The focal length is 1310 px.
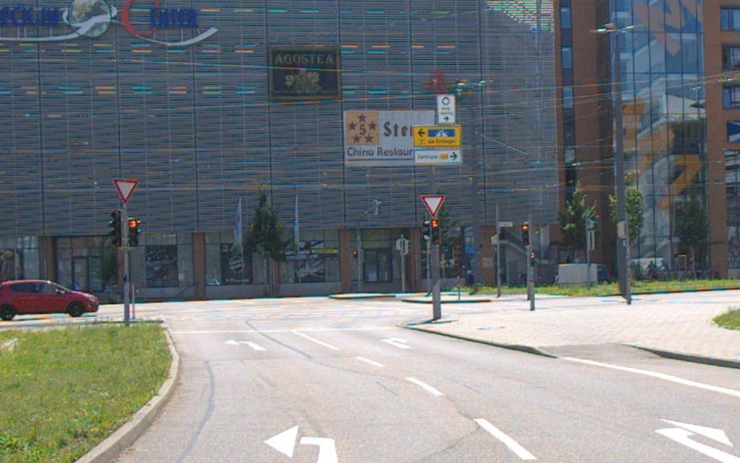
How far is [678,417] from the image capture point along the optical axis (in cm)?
1384

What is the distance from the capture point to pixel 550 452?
36.6ft

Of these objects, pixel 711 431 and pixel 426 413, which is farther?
pixel 426 413

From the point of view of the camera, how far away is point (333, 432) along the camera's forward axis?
1309cm

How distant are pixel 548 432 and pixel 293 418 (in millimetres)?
3136

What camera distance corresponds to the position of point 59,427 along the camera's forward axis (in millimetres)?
12781

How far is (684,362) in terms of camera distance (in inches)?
899

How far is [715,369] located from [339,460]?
10814 mm

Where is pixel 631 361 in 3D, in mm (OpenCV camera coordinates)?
(4713, 2228, 23193)

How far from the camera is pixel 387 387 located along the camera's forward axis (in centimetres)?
1827

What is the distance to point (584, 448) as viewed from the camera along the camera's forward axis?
1139cm

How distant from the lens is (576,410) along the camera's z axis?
48.5 ft

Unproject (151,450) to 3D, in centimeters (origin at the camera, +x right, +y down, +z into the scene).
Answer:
(-193, 186, 1181)

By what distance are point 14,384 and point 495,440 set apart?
908cm

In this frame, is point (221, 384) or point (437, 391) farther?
point (221, 384)

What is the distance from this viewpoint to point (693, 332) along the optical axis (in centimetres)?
2779

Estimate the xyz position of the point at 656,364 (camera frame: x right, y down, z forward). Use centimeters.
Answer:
(490, 217, 2203)

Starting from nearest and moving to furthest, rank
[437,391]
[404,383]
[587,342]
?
[437,391], [404,383], [587,342]

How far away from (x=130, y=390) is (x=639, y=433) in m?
7.04

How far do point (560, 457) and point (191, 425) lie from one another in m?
4.61

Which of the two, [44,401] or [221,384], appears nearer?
[44,401]

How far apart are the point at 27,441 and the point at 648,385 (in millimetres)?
8985

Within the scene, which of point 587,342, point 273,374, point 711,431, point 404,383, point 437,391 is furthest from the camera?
point 587,342
